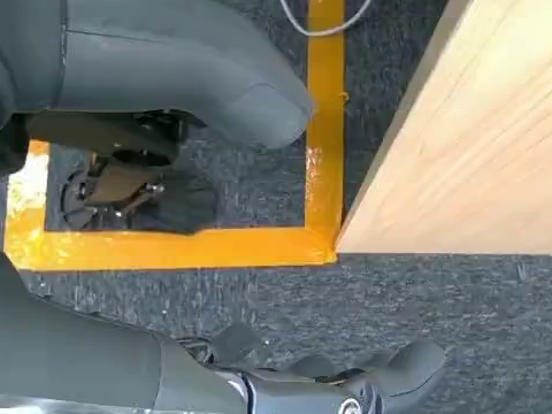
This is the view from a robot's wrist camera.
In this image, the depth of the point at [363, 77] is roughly 0.863 m.
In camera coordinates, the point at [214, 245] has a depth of 0.812 m.
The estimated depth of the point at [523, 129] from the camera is 0.275 m.
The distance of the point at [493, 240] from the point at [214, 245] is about 0.426 m.
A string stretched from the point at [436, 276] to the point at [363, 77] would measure 0.362 m.
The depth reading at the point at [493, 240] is 0.672 m.
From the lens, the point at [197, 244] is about 0.813 m away.
